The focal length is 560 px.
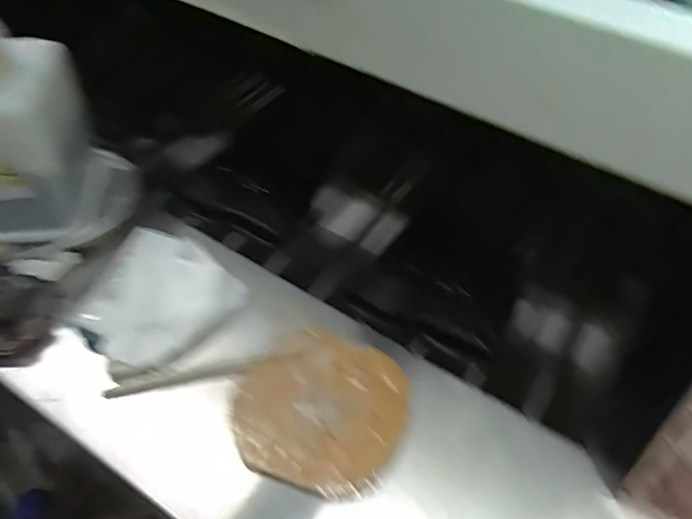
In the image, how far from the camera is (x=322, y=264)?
25.41 inches

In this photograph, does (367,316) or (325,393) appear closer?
(325,393)

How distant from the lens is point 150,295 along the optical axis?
554 mm

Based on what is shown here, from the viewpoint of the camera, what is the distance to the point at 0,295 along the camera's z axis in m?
0.527

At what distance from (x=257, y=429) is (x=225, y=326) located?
113 mm

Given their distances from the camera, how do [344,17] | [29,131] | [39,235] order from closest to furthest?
[344,17], [29,131], [39,235]

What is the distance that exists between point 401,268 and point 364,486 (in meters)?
0.236

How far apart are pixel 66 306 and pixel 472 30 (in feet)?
1.562

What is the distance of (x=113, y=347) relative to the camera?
1.715 ft

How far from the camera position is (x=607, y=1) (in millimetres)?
375

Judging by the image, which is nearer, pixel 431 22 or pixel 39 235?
pixel 431 22

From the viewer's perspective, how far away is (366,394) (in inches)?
20.38

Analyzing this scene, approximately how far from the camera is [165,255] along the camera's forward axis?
1.877 ft

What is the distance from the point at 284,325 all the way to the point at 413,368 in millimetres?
134

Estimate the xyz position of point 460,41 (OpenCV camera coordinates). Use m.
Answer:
(0.107, -0.203, 0.526)

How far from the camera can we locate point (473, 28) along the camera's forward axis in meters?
0.518

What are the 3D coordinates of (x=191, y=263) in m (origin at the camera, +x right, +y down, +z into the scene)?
(-0.157, 0.004, 0.572)

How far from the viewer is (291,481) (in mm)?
462

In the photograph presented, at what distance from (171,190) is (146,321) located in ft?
0.627

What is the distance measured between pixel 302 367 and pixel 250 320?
2.99 inches

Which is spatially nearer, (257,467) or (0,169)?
(257,467)

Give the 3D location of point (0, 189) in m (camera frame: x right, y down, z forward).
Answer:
(-0.333, -0.067, 0.543)

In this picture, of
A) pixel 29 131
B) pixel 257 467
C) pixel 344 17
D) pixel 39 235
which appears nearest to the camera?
pixel 344 17
